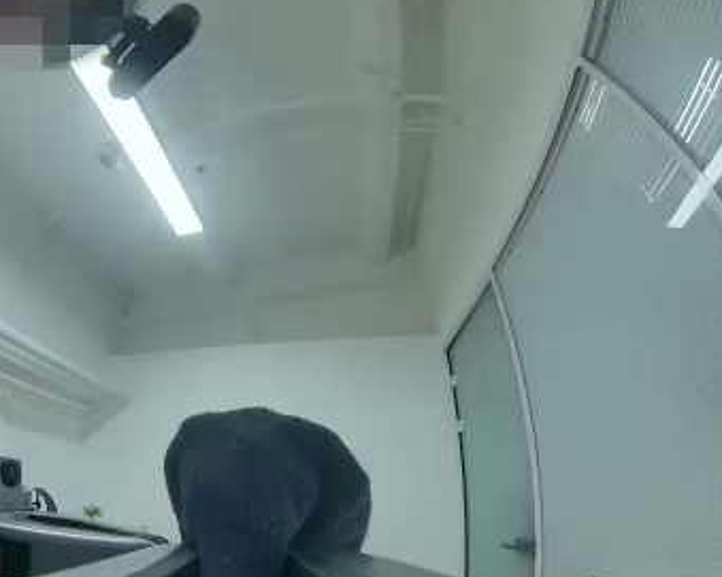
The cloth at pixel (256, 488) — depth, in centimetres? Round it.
The cloth at pixel (256, 488) sits about 8 centimetres away.

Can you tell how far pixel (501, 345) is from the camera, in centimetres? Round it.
The depth is 175 centimetres.

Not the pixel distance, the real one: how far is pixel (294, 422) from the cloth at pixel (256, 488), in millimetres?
25 millimetres

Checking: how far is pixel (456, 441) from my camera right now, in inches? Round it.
The depth is 86 inches.

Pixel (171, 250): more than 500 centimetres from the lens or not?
No.

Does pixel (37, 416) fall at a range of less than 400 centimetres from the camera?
Yes.

